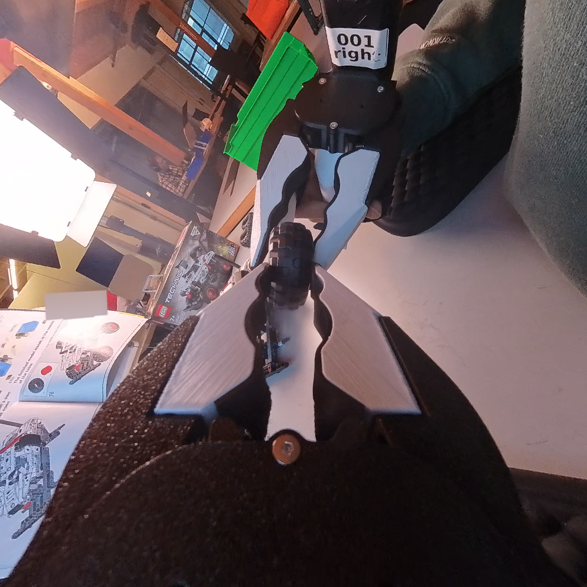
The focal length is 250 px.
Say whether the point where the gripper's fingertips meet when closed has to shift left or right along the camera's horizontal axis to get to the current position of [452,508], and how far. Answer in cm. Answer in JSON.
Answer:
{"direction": "right", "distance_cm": 2.8}

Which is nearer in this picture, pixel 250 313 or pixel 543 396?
pixel 250 313

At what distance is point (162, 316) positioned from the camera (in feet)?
1.953

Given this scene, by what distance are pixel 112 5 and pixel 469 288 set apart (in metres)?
6.557

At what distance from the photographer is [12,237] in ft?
1.688

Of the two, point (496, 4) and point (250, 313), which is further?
point (496, 4)

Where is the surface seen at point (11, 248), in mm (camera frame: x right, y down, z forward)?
(-579, -92, 506)

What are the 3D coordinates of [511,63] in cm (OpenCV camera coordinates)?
(18.3, -19.3, 20.6)

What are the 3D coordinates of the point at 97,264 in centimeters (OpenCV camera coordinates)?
(-136.4, -20.4, 171.8)

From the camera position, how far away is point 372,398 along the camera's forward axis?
67mm

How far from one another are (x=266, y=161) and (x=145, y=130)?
4571 millimetres

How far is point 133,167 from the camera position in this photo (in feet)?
11.633

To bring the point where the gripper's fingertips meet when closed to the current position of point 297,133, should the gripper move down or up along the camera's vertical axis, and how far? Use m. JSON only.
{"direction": "up", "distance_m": 0.103}

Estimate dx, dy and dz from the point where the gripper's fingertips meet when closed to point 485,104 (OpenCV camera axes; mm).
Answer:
(176, -159, 73)

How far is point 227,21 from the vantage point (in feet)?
14.078

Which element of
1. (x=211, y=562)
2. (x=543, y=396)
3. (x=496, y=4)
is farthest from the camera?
(x=496, y=4)

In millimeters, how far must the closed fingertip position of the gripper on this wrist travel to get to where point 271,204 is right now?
52

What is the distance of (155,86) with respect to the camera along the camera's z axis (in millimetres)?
4142

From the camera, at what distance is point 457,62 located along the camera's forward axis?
0.649 ft

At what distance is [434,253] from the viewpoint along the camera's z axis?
24.0 centimetres

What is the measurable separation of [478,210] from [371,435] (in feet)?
0.796

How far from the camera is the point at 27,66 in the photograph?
9.599 feet

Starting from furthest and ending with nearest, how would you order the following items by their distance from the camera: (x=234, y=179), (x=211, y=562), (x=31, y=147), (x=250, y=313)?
(x=234, y=179) → (x=31, y=147) → (x=250, y=313) → (x=211, y=562)

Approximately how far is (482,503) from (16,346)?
0.672 m

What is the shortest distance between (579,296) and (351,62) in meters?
0.216

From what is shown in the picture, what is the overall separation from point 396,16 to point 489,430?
0.261m

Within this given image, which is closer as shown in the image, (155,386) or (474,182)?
(155,386)
